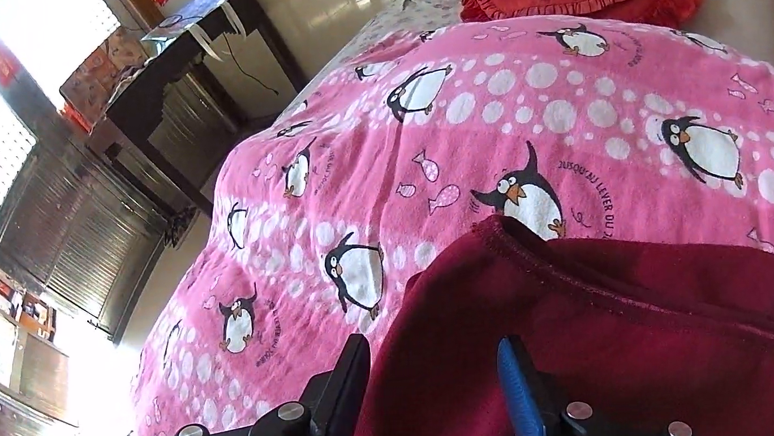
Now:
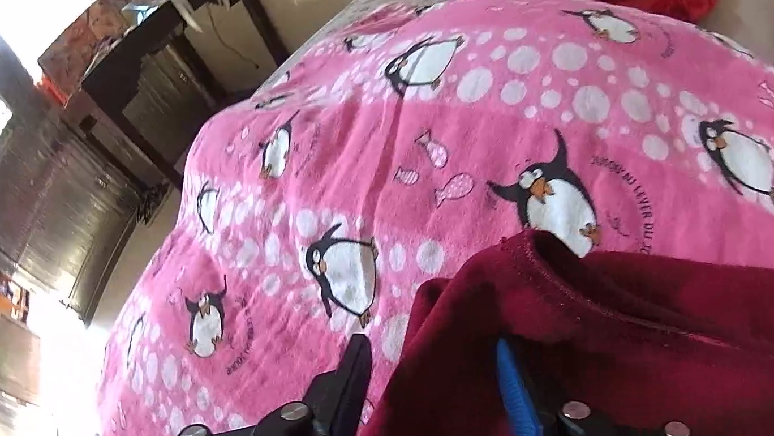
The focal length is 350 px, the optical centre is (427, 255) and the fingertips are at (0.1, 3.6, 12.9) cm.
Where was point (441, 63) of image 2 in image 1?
[432, 91]
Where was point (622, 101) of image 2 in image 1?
[587, 110]
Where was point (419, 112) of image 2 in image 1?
[415, 135]
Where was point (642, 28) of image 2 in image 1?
[612, 39]
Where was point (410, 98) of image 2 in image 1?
[408, 123]
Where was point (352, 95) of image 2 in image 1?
[361, 123]
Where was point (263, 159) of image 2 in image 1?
[286, 181]
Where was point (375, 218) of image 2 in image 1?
[381, 226]
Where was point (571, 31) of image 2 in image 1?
[544, 51]
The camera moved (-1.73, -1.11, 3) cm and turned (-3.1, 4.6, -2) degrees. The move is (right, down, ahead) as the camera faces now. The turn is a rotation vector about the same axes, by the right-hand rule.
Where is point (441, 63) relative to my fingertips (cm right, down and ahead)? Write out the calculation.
Match in image 1: (432, 91)
Lens distortion: large, but it mostly cancels out here
Corrected for the turn = (432, 91) rotated by (3.1, -4.6, 2) degrees = (410, 67)
Disparity in x = 410 - 441 = -31 px
Pixels from centre = 410 - 427 = -17 px
Depth = (focal length * move right - pixels from centre * move ahead) / disparity = (350 * (-1.73) - (-17) * 3) / (-31) = (-605.5 - (-51)) / (-31) = -554.5 / (-31) = 17.9 cm
Right of the camera: about 0.8 cm
Down from the camera: about -11.0 cm
From the fingertips = (right, down, depth) - fingertips = (0.8, -11.0, 17.9) - (0.1, 3.6, 12.9) = (0.7, -14.6, 5.0) cm
Between the fingers? no
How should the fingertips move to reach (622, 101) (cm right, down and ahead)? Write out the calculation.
Match in image 1: (587, 110)
Lens distortion: too large to triangulate
Depth by eye: about 14.2 cm
Right of the camera: about 9.7 cm
Down from the camera: about -7.7 cm
From the fingertips = (right, down, depth) - fingertips = (9.7, -7.7, 14.2) - (0.1, 3.6, 12.9) = (9.6, -11.3, 1.3) cm
Between the fingers? no
